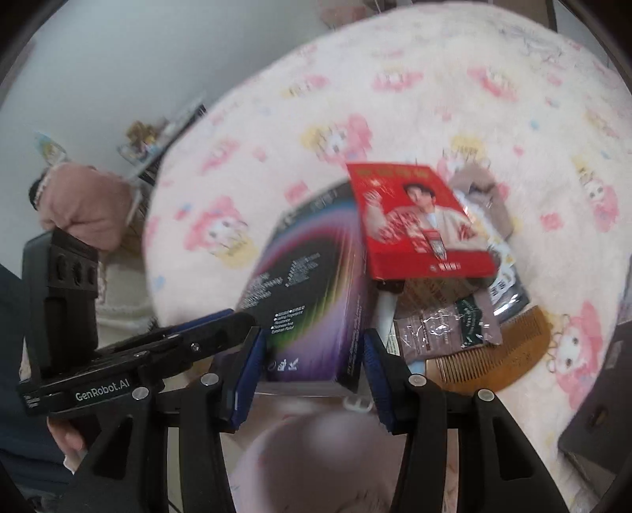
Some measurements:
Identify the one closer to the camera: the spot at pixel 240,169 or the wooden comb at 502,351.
The wooden comb at 502,351.
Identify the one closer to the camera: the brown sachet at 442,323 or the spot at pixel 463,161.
The brown sachet at 442,323.
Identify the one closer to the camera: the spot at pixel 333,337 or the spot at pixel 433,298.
The spot at pixel 333,337.
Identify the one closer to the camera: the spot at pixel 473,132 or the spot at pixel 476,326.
The spot at pixel 476,326.
